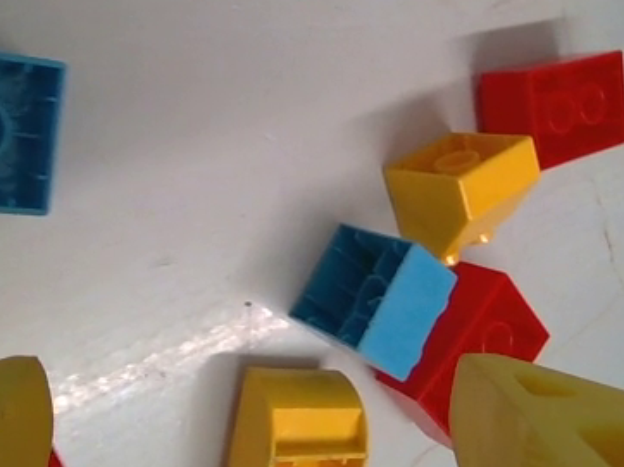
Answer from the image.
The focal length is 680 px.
[request] If the photo were cut vertically halfway between the yellow-orange lego @ <457, 186> and the yellow lego @ <297, 459>, would the yellow-orange lego @ <457, 186> be on the right or left piece? Return JSON.
[reply] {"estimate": "right"}
[request] Which direction, right or left, would a camera pan that heads toward the yellow-orange lego @ <457, 186>? Return JSON.
[reply] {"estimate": "right"}
